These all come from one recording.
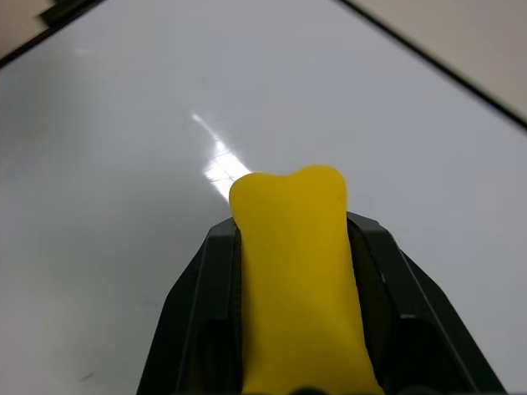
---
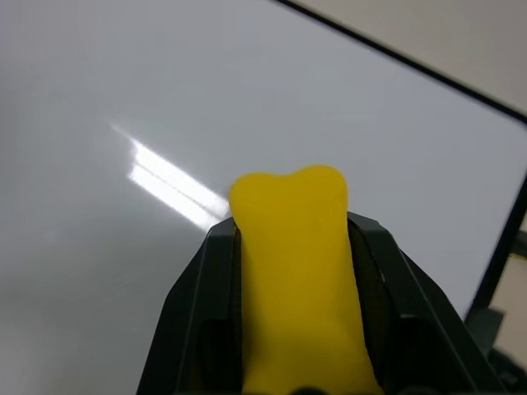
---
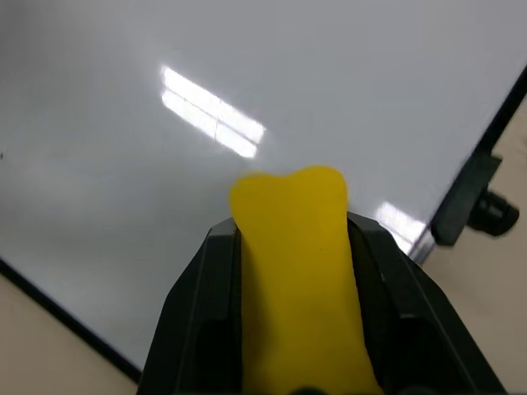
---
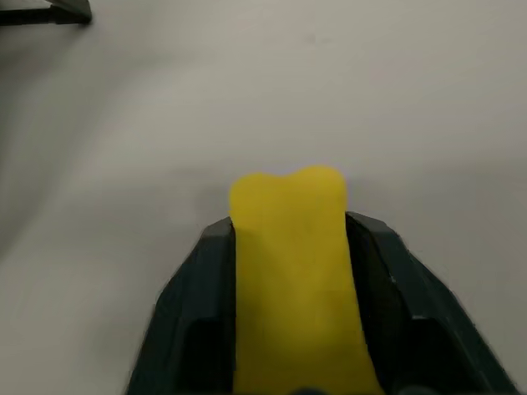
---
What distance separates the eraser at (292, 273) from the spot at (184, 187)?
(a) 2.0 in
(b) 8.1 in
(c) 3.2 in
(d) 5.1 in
a
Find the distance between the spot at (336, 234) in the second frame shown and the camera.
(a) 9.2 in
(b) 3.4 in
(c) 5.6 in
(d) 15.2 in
b
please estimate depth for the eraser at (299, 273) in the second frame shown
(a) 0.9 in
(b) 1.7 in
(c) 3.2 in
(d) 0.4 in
c
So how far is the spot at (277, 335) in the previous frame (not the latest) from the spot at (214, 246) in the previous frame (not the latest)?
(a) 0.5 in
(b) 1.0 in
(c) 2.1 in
b
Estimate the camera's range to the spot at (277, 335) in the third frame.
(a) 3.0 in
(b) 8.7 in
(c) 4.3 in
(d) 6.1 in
a
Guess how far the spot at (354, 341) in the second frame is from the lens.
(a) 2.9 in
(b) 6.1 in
a
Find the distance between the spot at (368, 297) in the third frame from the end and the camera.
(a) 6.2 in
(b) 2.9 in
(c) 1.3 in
b
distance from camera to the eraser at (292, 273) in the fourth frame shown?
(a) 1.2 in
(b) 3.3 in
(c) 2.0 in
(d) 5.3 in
b
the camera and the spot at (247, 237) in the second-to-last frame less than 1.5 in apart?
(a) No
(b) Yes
a
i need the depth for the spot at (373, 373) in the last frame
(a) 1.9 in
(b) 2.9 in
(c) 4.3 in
b
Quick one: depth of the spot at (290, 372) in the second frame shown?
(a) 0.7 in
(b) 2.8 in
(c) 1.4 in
b
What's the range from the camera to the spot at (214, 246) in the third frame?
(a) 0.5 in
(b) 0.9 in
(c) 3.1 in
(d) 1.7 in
c
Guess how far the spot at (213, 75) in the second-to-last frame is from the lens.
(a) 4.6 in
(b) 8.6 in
a
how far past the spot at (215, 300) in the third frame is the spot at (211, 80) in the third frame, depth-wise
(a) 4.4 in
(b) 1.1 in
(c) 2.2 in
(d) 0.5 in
c
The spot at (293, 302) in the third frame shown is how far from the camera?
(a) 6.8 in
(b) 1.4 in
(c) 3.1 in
c
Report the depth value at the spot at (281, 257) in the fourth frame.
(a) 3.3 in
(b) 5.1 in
a
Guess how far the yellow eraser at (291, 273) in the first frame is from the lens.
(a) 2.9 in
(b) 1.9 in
a
